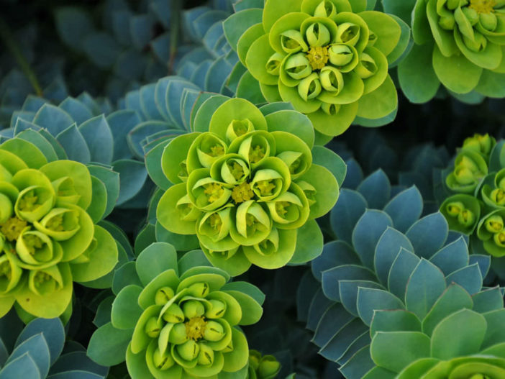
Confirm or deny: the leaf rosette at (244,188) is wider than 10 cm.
no
